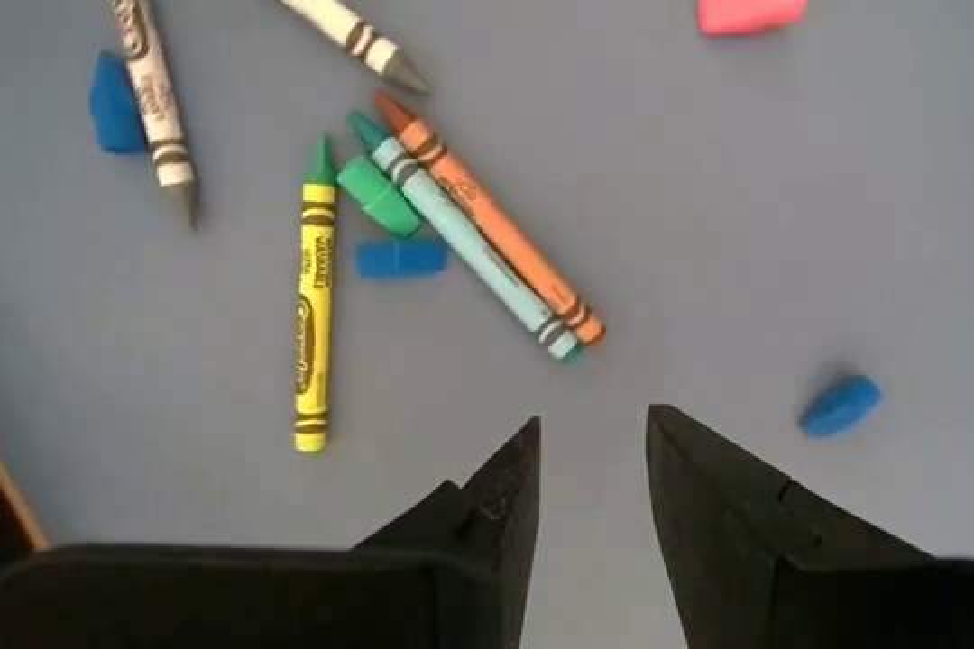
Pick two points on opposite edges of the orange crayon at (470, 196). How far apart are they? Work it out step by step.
True span ≈ 9.3 cm
Edges: (376, 91), (600, 341)
Apparent span = √((600 − 376)² + (341 − 91)²) = 336 px
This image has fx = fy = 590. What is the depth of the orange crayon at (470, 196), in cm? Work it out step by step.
Depth = focal length × true span ÷ apparent span = 590 × 9.3 ÷ 336 = 16.3 cm
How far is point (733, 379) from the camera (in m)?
0.185
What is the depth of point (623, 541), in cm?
19.6
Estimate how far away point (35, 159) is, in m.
0.158
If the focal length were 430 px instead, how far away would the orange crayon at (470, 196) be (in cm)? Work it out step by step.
Depth = focal length × true span ÷ apparent span = 430 × 9.3 ÷ 336 = 11.9 cm
